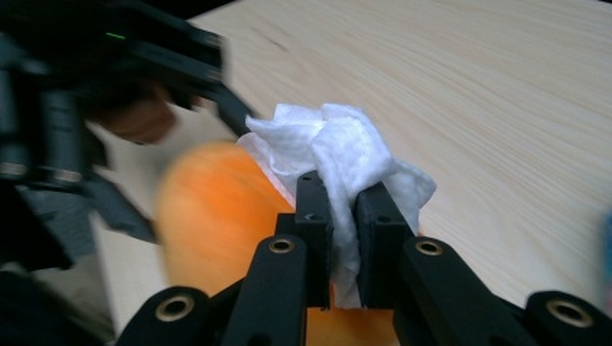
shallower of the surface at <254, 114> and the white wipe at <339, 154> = the white wipe at <339, 154>
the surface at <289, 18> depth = 46.0 cm
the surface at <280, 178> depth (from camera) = 11.1 cm
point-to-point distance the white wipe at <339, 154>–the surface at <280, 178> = 2.5 cm
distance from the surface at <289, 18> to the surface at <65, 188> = 40.6 cm
